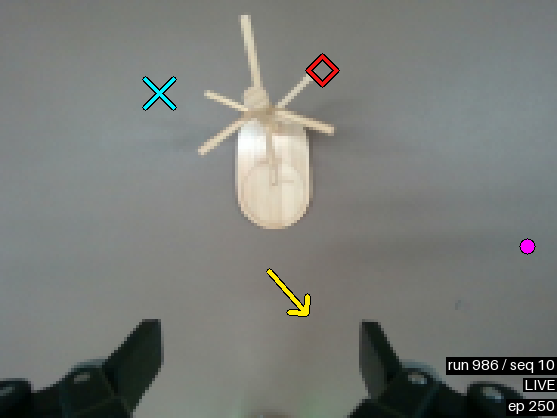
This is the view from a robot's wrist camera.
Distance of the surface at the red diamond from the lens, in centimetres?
60.9 cm

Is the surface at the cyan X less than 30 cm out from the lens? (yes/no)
No

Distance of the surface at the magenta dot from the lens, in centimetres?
64.4 cm

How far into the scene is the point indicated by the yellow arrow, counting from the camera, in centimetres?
67.9 cm

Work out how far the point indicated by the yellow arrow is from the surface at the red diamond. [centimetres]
46.6 cm

